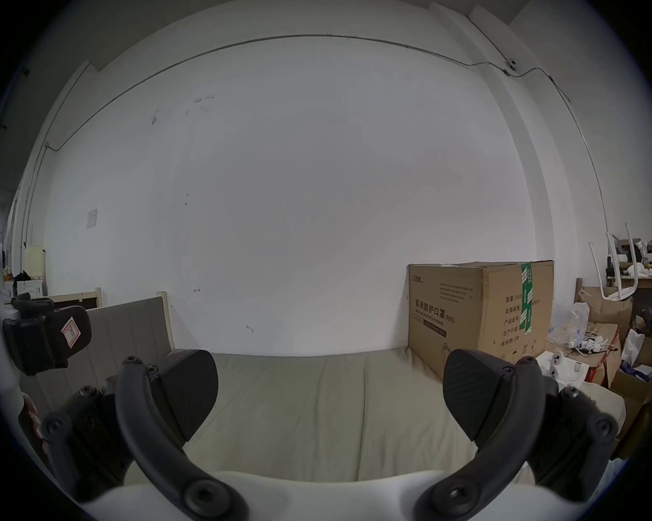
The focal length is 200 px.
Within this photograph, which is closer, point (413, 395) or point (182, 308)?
point (413, 395)

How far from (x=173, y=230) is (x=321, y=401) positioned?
1.273 meters

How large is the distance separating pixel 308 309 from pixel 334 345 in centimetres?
26.3

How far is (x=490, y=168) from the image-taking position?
3.682 feet

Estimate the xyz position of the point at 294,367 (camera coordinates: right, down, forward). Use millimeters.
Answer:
(-158, 544, 936)

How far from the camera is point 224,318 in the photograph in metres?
1.077

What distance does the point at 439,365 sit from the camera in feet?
2.400

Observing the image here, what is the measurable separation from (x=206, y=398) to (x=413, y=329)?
117.3 centimetres

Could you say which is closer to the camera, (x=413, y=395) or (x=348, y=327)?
(x=413, y=395)

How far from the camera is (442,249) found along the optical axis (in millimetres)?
1127

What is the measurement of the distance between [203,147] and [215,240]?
2.231ft

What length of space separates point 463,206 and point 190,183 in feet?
5.928

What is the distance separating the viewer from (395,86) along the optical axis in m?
1.113

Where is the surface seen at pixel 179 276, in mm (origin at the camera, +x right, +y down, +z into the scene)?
(-916, 105, 1066)

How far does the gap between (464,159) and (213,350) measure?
212.5 cm

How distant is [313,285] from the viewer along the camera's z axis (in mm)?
1100

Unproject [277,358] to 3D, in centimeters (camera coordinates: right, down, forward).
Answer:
(-27.3, 55.2, 104.9)

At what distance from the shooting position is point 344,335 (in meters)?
1.100

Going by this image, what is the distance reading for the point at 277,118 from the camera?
110.5 cm

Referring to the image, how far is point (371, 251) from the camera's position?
111.4 cm

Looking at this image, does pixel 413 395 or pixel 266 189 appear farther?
pixel 266 189
